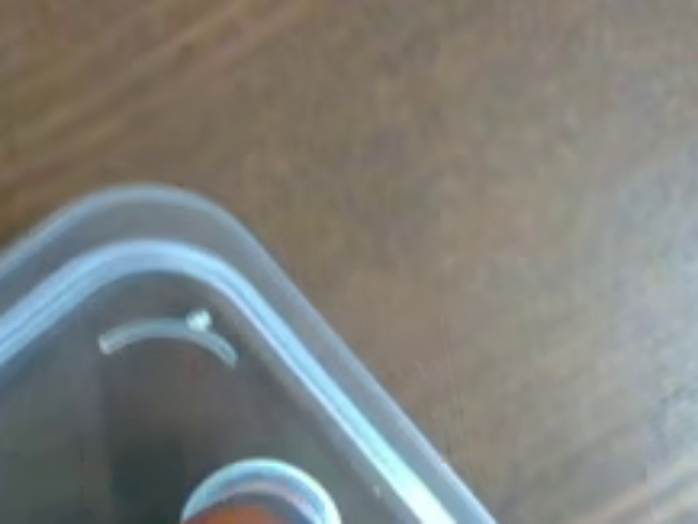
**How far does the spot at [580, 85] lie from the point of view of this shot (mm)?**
About 251 mm.

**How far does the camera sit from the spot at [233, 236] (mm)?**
About 240 mm.

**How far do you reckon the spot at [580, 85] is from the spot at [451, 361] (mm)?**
About 72 mm.

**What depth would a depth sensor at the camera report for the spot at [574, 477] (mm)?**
About 253 mm.

